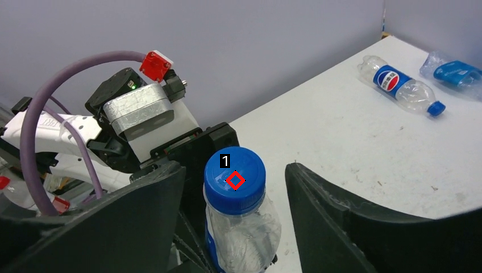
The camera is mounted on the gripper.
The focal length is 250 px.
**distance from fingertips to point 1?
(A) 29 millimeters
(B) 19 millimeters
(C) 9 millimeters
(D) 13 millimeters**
(A)

